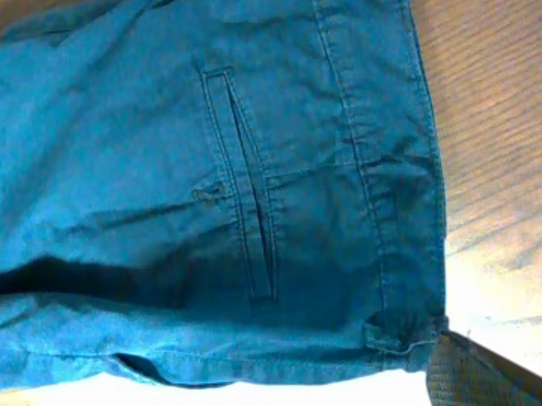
> The spot at (18,327) to the spot at (51,36), how far (cm)? Answer in a sentence.
The spot at (18,327) and the spot at (51,36) are 19.0cm apart.
> Could you tell me how far apart the spot at (187,247) and the spot at (536,199) really are (cm)? Answer in a sentence.
The actual distance between the spot at (187,247) and the spot at (536,199) is close to 20.7cm.
> Q: distance between the spot at (475,248) and the spot at (398,131) (cm)? Answer in a sentence.
The vector from the spot at (475,248) to the spot at (398,131) has a length of 8.8cm.
> Guess how far the spot at (536,199) is from the lens. (Unit: cm) Answer in a sentence.
The depth of the spot at (536,199) is 31.0cm.
